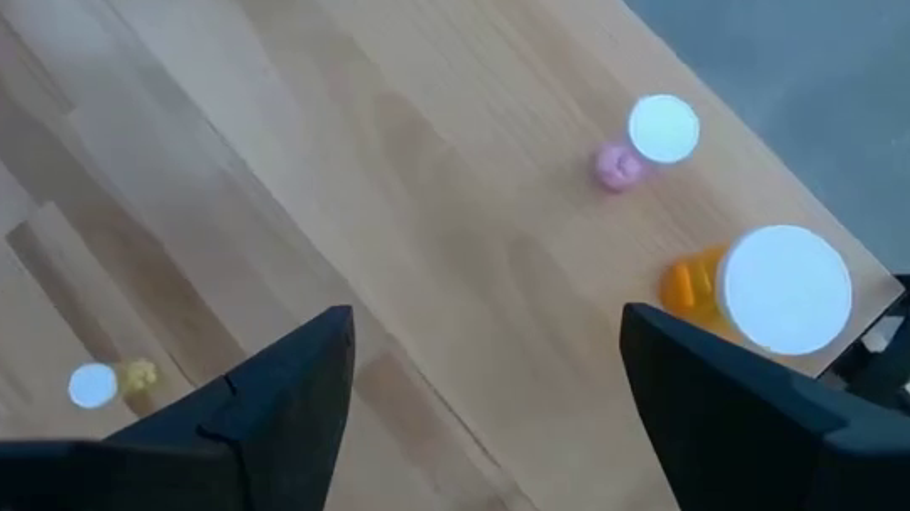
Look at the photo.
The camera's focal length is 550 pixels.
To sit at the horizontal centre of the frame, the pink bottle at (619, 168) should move left.
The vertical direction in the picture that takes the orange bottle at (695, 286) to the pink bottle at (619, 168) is up.
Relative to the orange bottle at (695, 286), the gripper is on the left.
